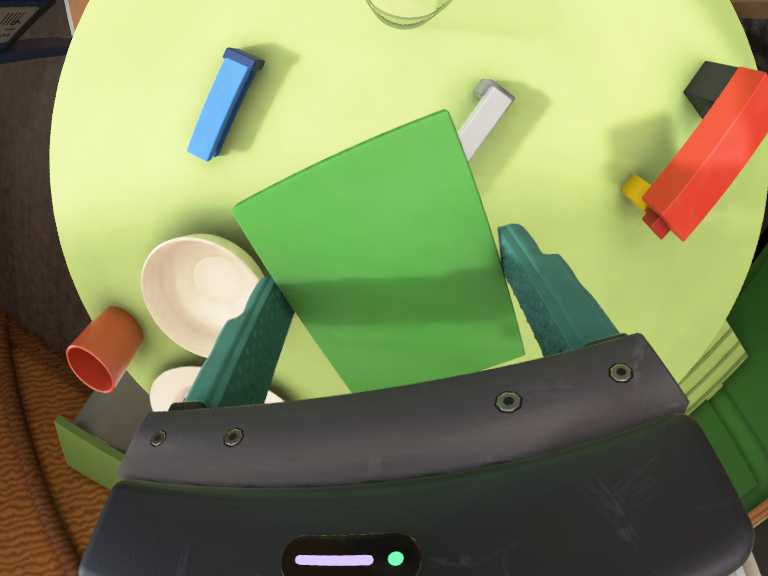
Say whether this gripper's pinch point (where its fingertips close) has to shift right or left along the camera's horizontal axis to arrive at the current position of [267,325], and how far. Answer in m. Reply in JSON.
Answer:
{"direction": "left", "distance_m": 0.045}

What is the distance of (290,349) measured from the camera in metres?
0.47

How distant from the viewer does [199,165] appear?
340 mm

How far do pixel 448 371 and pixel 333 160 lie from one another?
107 mm

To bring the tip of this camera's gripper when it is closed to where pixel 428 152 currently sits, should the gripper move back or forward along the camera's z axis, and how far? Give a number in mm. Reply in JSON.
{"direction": "back", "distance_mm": 33}

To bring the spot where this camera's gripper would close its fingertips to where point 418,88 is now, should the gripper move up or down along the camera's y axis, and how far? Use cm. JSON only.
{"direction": "up", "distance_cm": 17.1}

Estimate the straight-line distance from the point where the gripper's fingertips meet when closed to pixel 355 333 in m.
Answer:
0.03

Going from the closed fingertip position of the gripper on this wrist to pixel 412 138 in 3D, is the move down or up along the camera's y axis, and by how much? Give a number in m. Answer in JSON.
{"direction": "up", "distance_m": 0.042}

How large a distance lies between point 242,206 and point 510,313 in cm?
11.6

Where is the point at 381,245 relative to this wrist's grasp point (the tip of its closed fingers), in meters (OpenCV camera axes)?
(-0.003, -0.009, -0.015)

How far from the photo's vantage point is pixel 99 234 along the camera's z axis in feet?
1.24

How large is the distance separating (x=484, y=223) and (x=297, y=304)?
8.1 centimetres

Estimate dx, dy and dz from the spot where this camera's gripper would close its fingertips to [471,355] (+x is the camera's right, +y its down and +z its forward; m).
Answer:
(0.037, 0.038, 0.014)

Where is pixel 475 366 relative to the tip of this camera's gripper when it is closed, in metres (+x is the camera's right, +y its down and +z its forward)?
(0.040, 0.044, 0.017)

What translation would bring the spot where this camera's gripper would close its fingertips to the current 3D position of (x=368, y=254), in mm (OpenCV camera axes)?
(-8, -5, -13)

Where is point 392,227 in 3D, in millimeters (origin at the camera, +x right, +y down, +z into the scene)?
(3, -22, 134)

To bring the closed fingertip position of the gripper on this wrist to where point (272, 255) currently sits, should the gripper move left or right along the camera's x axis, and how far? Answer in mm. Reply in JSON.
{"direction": "left", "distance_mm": 46}

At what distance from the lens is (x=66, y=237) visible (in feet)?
1.25

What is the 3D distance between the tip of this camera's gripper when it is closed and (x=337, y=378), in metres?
0.37

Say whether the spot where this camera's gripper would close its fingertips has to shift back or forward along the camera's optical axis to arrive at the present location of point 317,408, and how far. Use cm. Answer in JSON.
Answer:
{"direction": "back", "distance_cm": 8.6}
